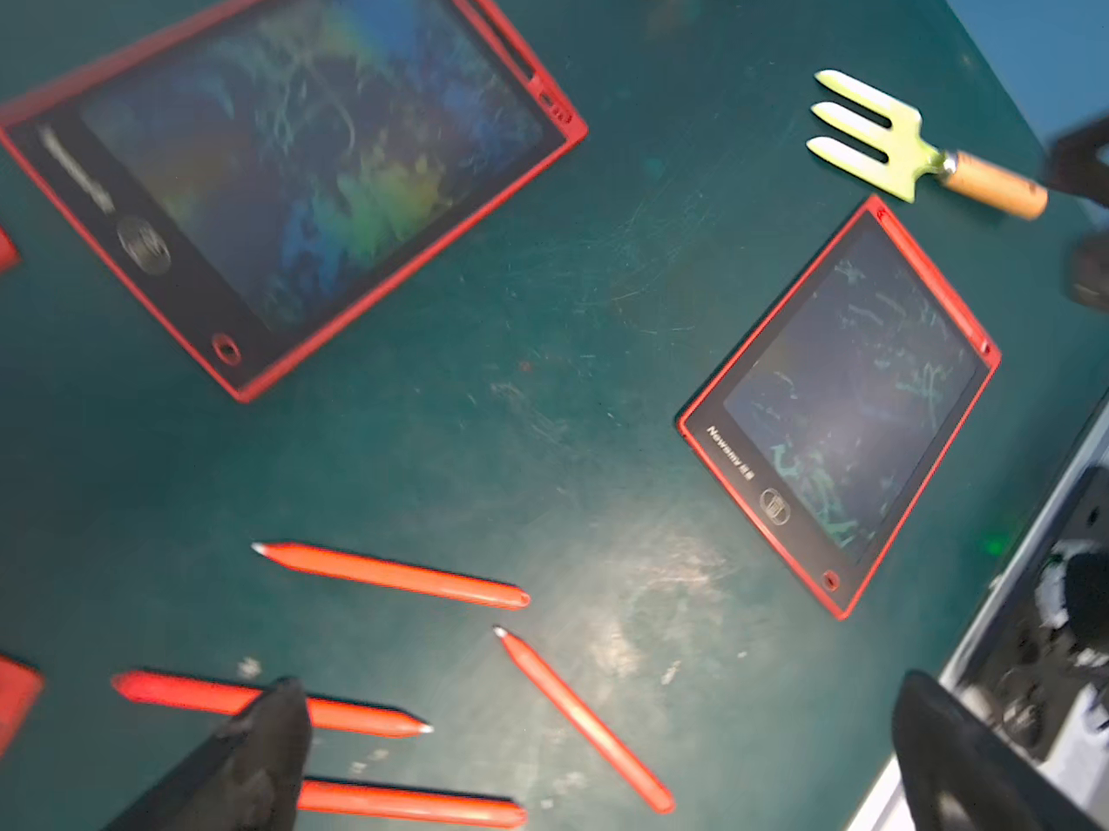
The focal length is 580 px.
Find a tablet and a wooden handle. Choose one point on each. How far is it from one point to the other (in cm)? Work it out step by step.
Tablet: pixel (829, 415), depth ≈ 35.3 cm
Wooden handle: pixel (974, 175), depth ≈ 41.9 cm
Offset in the image plane ≈ 20.2 cm
Depth offset = 41.9 − 35.3 = 6.6 cm
Total distance = √(offset in the image plane² + depth offset²) = √(20.2² + 6.6²) = 21.3 cm
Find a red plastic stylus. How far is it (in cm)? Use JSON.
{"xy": [150, 687], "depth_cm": 21.8}
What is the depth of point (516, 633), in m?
0.27
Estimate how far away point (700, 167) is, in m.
0.35
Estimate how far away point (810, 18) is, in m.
0.41
